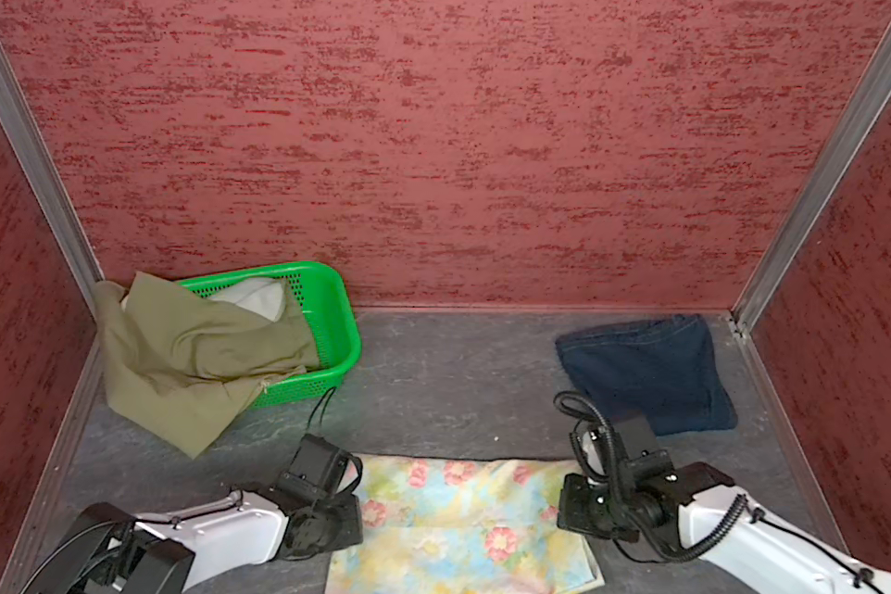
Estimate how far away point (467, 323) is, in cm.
122.8
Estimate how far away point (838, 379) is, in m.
1.034
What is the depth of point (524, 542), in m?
0.916
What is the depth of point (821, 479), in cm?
107.3
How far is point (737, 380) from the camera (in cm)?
115.7
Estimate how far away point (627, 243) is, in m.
1.158
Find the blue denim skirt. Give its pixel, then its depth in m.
(680, 371), 1.110 m
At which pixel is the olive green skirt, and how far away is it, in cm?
(182, 363), 114.1 cm
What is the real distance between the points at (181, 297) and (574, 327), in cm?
70.0
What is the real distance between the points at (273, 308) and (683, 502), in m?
0.767
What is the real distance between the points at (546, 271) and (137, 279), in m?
0.711
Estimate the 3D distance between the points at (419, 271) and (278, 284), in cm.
25.1
